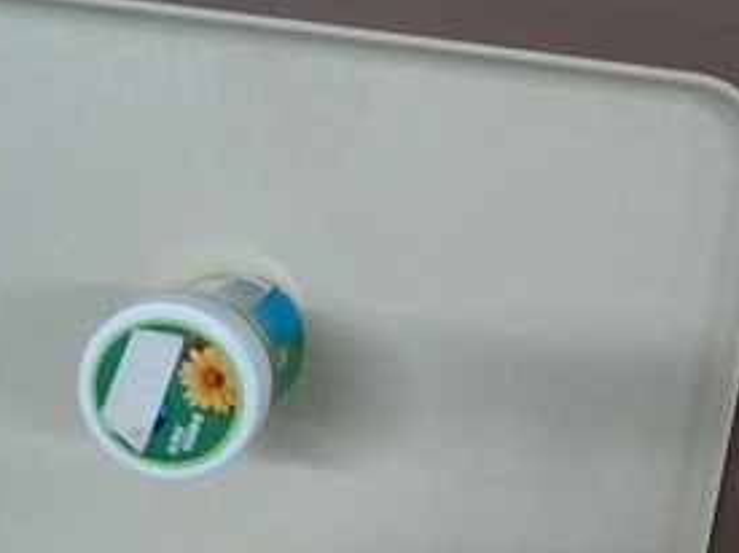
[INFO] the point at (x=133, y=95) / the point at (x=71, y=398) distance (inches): 4.6
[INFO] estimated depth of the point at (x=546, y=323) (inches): 14.9
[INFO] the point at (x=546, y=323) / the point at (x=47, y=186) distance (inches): 7.4
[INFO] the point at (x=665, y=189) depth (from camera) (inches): 14.5
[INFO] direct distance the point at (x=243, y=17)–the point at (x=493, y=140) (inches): 3.7
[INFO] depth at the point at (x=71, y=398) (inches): 16.0
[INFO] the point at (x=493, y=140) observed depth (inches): 14.7
